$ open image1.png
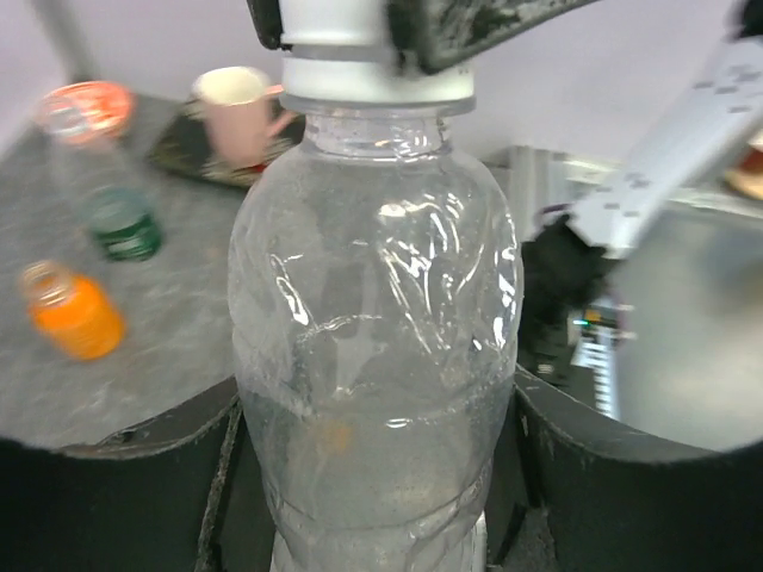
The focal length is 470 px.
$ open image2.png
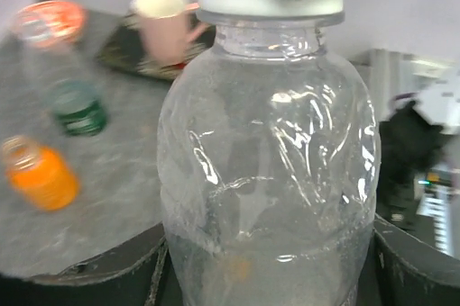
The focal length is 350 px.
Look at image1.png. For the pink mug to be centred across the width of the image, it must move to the right.
